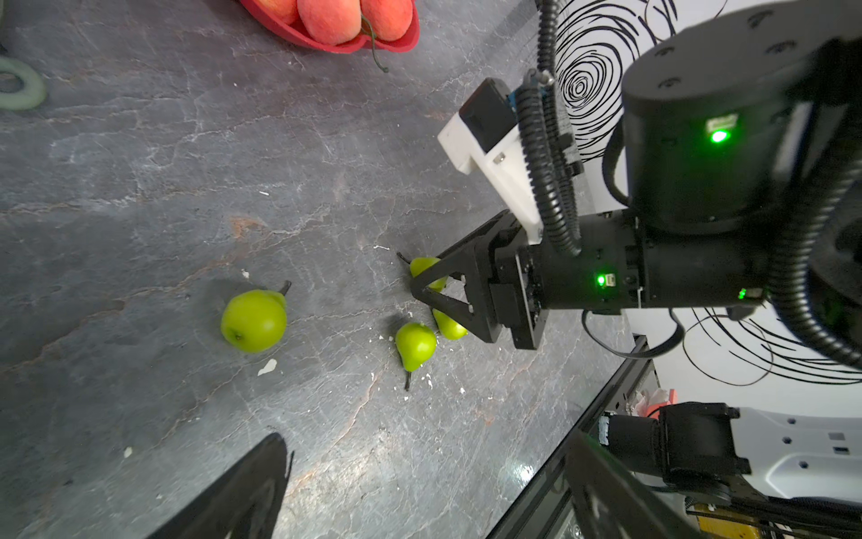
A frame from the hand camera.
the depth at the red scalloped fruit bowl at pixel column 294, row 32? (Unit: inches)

7.1in

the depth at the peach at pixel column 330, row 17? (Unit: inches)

7.8in

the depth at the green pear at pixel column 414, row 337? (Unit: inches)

8.8in

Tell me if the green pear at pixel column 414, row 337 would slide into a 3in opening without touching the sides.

Yep

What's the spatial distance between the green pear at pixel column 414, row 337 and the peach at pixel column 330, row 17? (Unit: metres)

0.210m

